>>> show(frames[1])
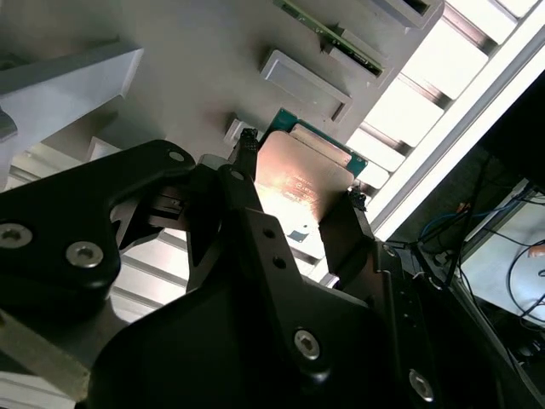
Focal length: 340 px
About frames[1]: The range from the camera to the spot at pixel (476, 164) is 118.0 cm.
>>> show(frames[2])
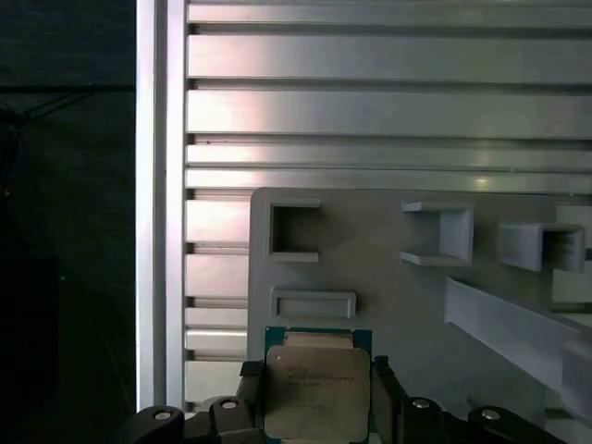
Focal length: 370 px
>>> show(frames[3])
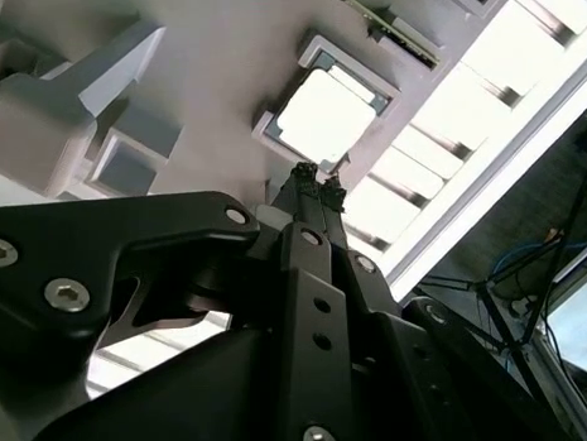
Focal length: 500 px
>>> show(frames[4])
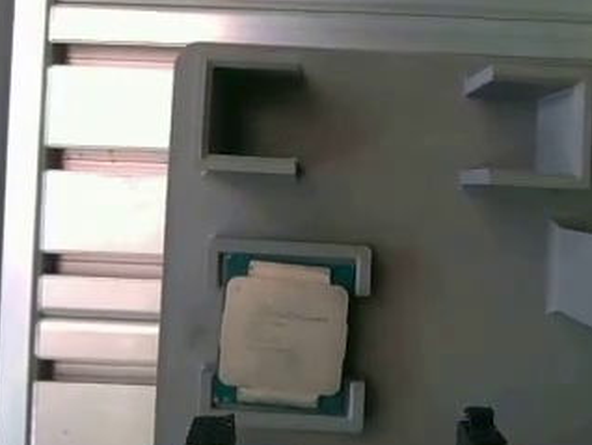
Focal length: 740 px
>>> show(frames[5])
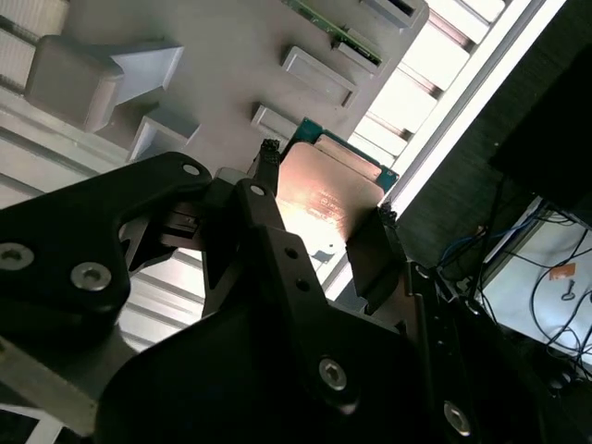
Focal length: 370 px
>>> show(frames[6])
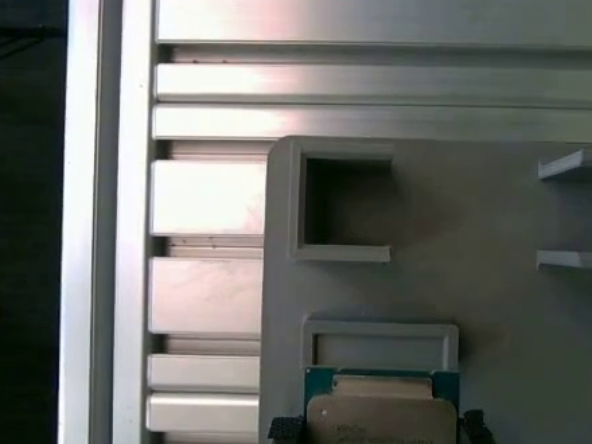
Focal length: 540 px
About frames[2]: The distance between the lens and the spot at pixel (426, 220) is 26.0 cm.
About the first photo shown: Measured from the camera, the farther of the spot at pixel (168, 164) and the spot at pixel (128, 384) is the spot at pixel (168, 164).
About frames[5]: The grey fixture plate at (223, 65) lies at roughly 26.9 cm from the camera.
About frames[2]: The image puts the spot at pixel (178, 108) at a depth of 26.6 cm.
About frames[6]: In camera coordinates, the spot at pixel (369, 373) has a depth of 16.4 cm.
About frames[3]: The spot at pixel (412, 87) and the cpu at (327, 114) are 5.1 cm apart.
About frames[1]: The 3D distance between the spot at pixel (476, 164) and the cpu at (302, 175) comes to 126.1 cm.
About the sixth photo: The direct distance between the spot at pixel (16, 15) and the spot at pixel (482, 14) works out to 120.2 cm.
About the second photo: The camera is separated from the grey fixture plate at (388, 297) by 26.2 cm.
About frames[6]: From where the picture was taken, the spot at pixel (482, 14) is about 21.2 cm away.
